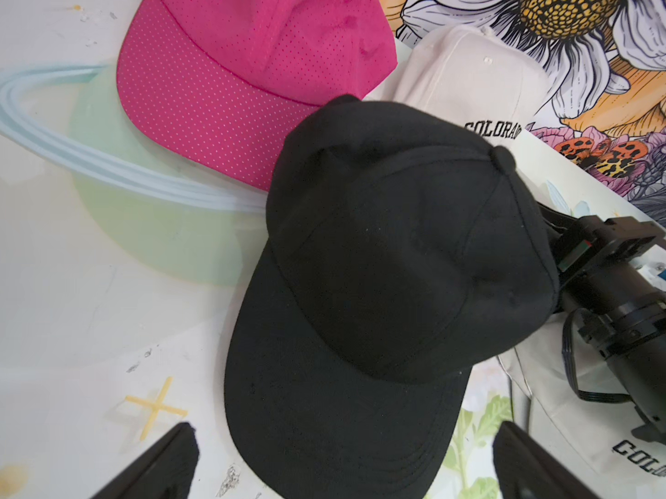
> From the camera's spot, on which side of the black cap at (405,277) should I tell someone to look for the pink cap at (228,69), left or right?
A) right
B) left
B) left
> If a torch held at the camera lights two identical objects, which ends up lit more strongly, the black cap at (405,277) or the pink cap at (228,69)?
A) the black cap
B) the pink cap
A) the black cap
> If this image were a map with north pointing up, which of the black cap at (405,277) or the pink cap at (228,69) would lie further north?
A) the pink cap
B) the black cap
A) the pink cap
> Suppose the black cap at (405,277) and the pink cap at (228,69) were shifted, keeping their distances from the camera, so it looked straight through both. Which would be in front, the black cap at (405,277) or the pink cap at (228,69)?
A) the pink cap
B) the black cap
B) the black cap
